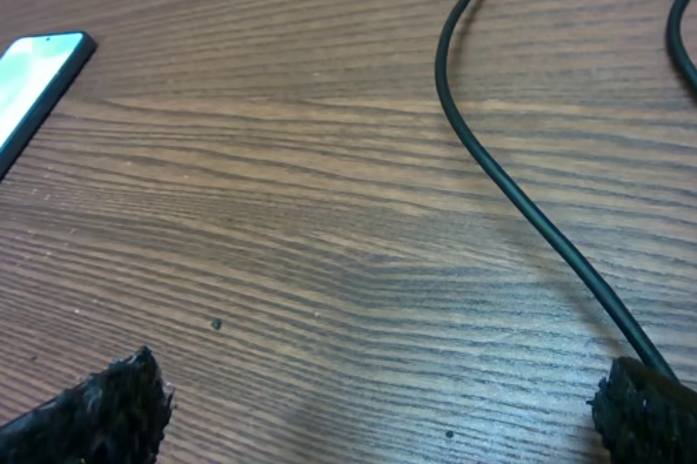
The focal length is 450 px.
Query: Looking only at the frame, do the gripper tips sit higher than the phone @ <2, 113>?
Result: no
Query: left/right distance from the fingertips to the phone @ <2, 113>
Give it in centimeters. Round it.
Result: left: 24 centimeters
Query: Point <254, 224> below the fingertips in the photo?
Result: no
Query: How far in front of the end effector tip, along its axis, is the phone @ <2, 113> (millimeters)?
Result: approximately 196 millimeters
